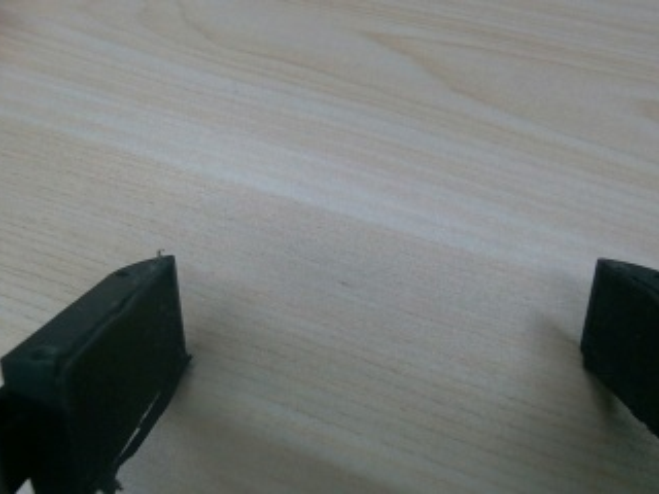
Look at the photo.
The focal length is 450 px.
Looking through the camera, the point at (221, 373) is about 0.098 m away.
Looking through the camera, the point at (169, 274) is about 0.079 m away.
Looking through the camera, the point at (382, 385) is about 0.096 m away.
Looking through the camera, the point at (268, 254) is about 0.112 m away.
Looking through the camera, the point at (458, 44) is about 0.147 m away.
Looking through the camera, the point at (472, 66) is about 0.142 m away.
